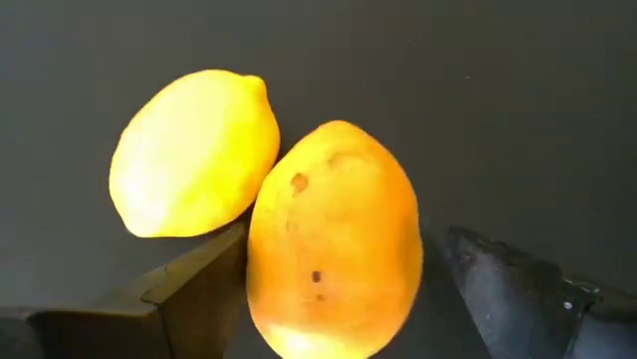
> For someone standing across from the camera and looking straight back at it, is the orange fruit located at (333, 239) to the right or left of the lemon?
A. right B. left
B
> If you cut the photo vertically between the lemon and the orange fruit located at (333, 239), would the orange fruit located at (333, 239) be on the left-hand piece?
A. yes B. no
B
